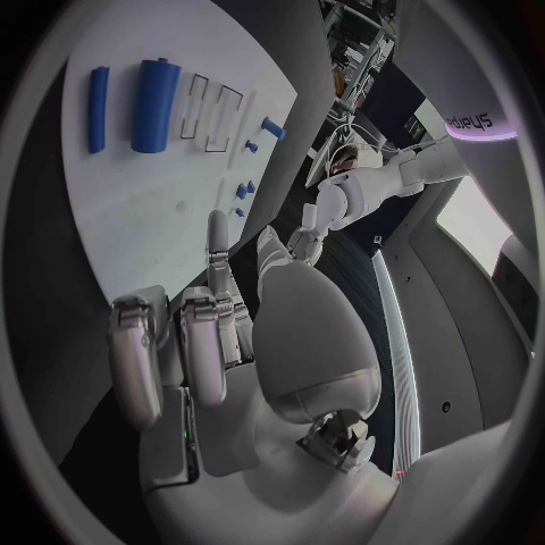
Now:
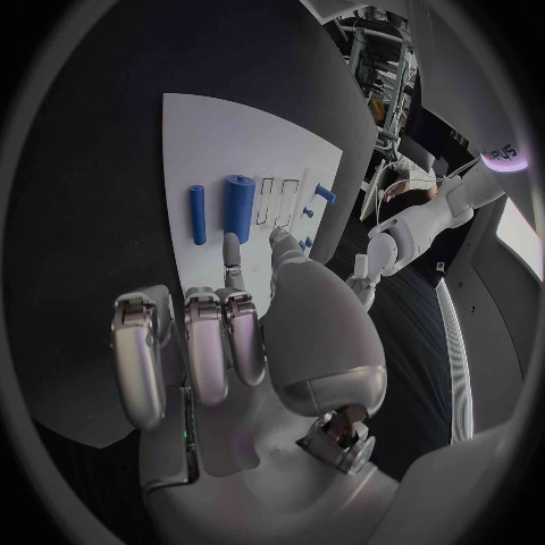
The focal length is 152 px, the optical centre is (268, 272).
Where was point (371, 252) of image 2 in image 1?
[321, 203]
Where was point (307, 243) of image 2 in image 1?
[249, 188]
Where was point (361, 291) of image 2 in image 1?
[308, 244]
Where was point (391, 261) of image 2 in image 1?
[340, 215]
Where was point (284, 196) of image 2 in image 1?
[222, 111]
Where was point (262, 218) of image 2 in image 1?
[190, 131]
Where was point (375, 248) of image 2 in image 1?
[325, 199]
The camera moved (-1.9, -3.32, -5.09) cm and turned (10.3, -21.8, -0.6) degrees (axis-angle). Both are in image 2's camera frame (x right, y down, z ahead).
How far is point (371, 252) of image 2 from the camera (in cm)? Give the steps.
Same point in image 1: (321, 203)
Lens distortion: too large to triangulate
Depth ≈ 32.5 cm
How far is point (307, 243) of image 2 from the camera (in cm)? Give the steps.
Same point in image 1: (249, 188)
Lens distortion: too large to triangulate
Depth ≈ 39.2 cm
